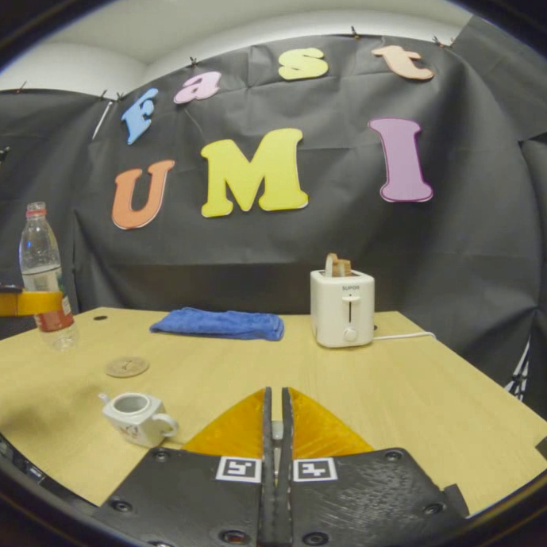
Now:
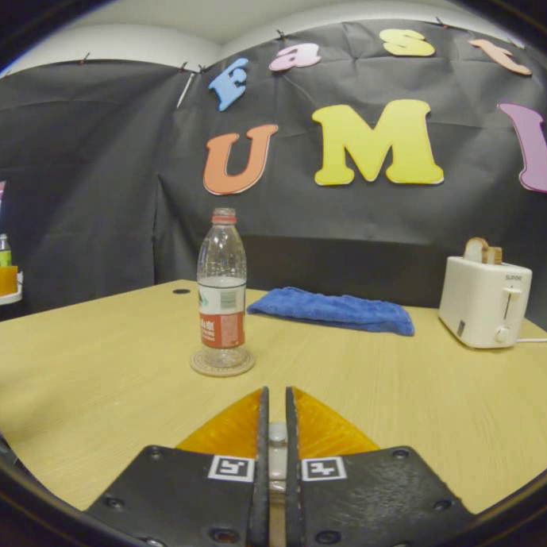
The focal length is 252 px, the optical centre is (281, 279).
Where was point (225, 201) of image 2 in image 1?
[130, 234]
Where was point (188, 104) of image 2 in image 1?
[102, 135]
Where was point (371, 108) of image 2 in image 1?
[252, 140]
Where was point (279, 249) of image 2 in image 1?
[175, 275]
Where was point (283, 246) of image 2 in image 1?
[178, 272]
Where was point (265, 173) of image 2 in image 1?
[162, 208]
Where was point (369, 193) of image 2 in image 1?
[246, 221]
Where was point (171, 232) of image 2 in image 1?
[89, 264]
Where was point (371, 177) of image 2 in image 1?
[246, 207]
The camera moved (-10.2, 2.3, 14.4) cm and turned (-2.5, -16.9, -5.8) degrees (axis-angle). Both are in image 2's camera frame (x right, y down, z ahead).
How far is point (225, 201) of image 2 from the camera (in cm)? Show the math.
Same point in image 1: (130, 234)
Lens distortion: too large to triangulate
Depth ≈ 84.2 cm
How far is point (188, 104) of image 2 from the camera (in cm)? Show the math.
Same point in image 1: (102, 135)
Lens distortion: too large to triangulate
Depth ≈ 90.9 cm
